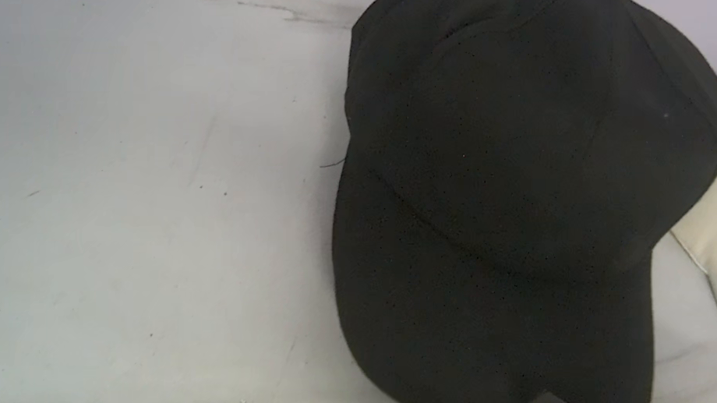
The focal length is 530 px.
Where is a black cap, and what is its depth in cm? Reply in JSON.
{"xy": [541, 117], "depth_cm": 22.6}
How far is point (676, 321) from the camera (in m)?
0.335
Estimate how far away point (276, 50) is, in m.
0.335
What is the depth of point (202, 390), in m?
0.249
